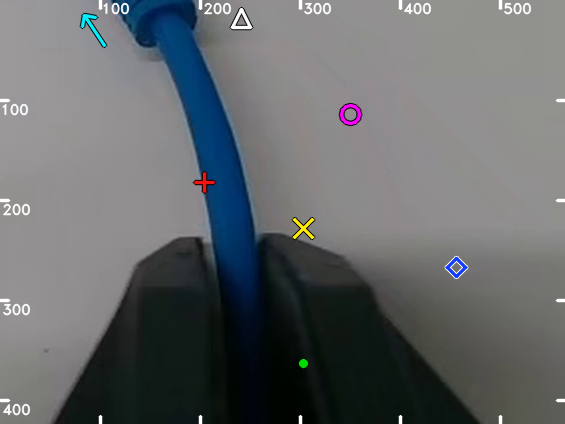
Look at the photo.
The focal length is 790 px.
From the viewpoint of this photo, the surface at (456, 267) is 0.11 m away.
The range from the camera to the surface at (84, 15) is 0.12 m.
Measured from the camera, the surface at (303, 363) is 0.07 m away.
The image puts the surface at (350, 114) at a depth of 0.11 m.
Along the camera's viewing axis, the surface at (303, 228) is 0.11 m out.
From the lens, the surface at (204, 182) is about 0.09 m away.
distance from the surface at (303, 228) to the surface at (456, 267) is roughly 0.02 m
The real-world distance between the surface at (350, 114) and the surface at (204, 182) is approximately 0.03 m.
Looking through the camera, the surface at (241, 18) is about 0.12 m away.
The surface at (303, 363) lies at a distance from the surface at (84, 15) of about 0.07 m.
